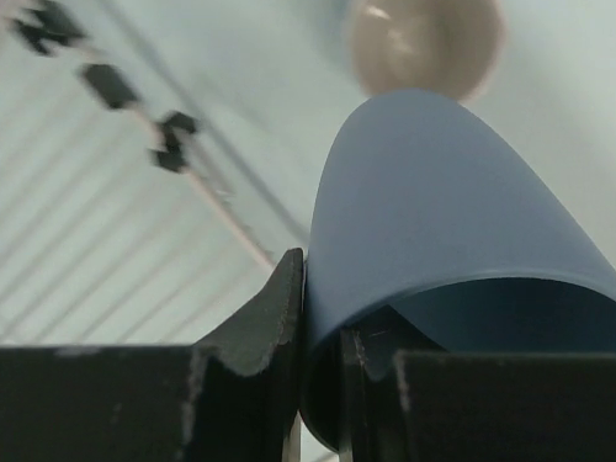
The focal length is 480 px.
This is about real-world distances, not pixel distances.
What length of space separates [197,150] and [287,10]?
5.13 inches

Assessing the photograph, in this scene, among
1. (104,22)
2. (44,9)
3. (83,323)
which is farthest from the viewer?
(83,323)

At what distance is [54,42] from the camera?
0.309 meters

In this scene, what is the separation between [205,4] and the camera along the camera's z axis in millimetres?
356

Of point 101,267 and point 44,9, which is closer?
point 44,9

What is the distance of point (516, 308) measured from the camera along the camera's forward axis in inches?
5.55

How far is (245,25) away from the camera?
1.163 ft

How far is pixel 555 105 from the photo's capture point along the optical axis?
12.79 inches

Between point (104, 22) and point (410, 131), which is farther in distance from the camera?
point (104, 22)

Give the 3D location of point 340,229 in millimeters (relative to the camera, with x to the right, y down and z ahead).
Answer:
(8, 0, 113)

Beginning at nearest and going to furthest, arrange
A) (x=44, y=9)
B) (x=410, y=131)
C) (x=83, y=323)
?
1. (x=410, y=131)
2. (x=44, y=9)
3. (x=83, y=323)

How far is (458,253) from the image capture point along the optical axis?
90 mm

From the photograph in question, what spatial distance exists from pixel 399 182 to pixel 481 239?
0.091ft

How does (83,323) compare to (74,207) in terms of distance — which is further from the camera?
(83,323)

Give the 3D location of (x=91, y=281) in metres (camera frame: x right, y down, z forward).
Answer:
(-0.199, 0.046, 0.452)

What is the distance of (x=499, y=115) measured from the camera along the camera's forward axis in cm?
33.5

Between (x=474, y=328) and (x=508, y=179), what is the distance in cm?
5.3

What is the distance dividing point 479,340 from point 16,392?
0.133 meters

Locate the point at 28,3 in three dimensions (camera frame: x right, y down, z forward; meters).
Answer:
(-0.179, -0.146, 0.305)

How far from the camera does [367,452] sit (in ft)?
0.200

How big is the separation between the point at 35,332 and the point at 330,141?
0.352 m

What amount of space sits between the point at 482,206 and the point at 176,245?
1.163ft

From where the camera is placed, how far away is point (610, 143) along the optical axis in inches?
12.75
